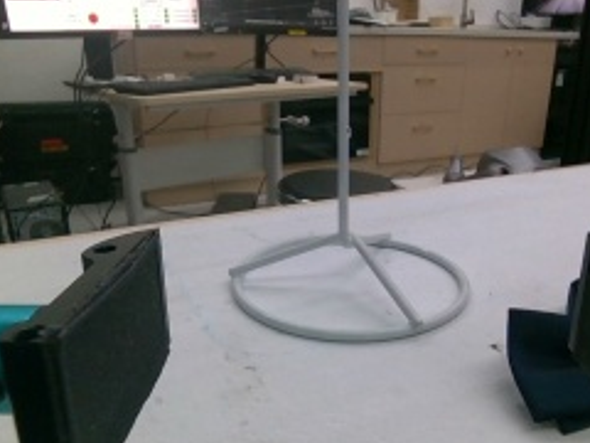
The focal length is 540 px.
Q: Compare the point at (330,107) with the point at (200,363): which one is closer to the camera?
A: The point at (200,363)
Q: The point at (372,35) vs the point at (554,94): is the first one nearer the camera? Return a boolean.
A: True
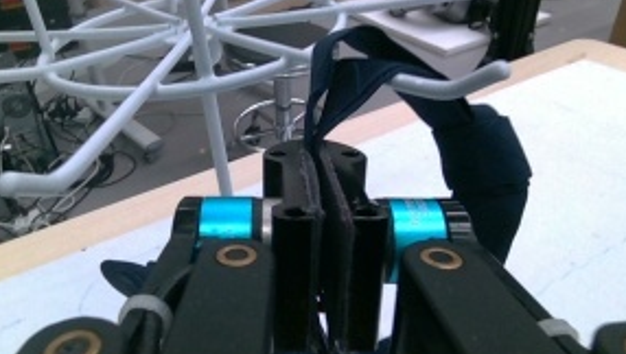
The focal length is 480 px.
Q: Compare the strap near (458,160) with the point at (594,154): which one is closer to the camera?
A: The strap near (458,160)
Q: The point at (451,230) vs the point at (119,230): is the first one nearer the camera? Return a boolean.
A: True
